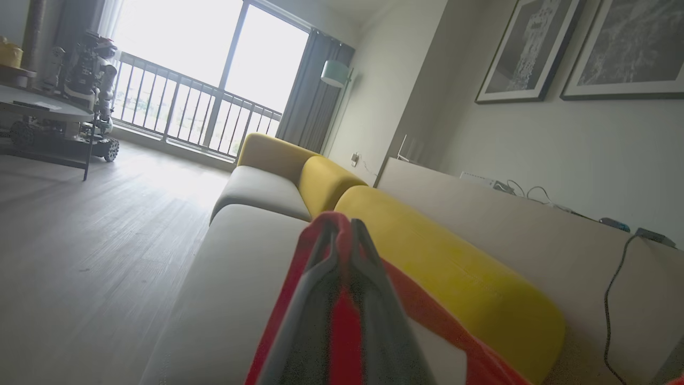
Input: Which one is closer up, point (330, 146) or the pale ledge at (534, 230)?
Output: pale ledge at (534, 230)
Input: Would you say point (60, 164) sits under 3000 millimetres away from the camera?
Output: Yes
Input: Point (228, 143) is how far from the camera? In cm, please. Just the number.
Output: 328.6
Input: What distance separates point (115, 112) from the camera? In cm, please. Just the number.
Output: 283.7
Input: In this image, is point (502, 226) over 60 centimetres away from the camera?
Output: Yes
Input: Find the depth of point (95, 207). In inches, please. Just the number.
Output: 57.6
